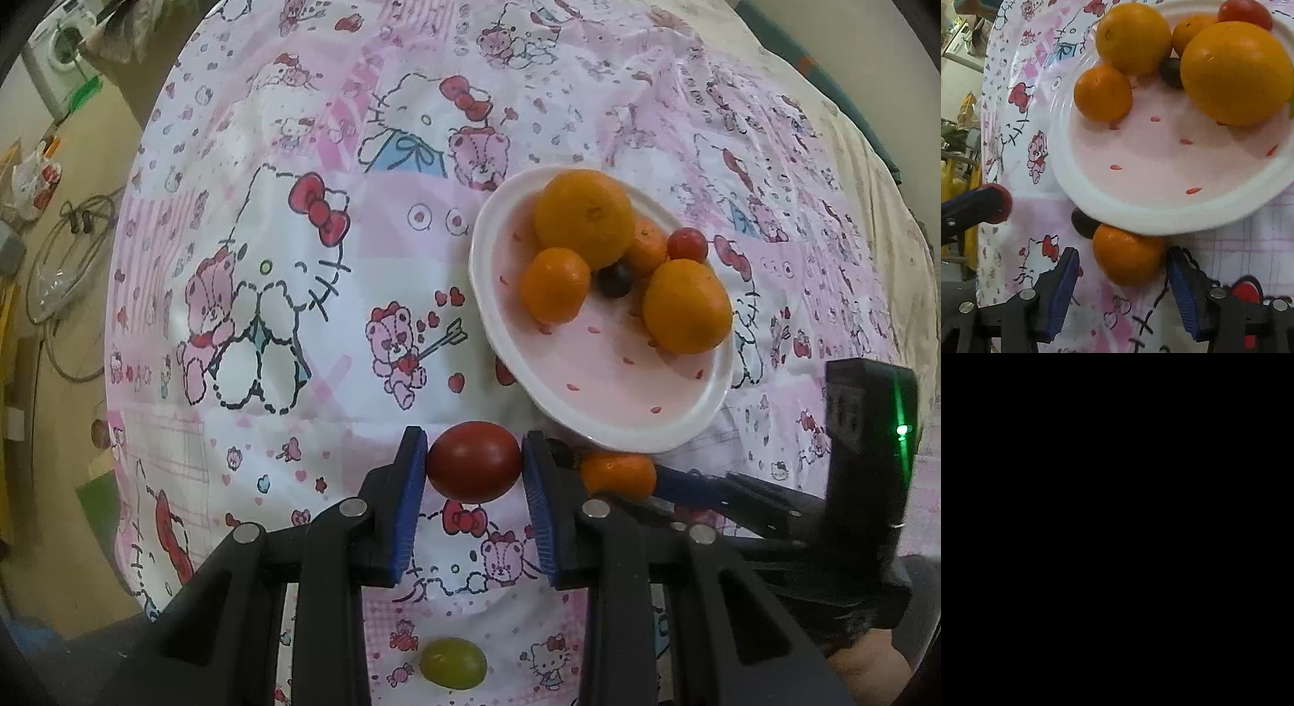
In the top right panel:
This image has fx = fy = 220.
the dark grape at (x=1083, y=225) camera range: 14.5 cm
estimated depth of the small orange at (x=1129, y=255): 10.5 cm
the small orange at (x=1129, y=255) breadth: 3.9 cm
